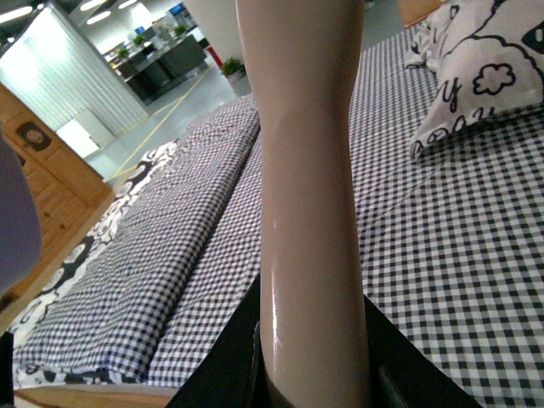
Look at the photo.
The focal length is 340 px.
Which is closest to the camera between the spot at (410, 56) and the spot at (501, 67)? The spot at (501, 67).
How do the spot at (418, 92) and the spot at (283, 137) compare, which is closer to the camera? The spot at (283, 137).
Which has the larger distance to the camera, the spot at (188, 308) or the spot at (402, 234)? The spot at (188, 308).
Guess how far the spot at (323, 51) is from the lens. About 91 millimetres.
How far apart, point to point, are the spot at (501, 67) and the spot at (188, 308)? About 861 millimetres.
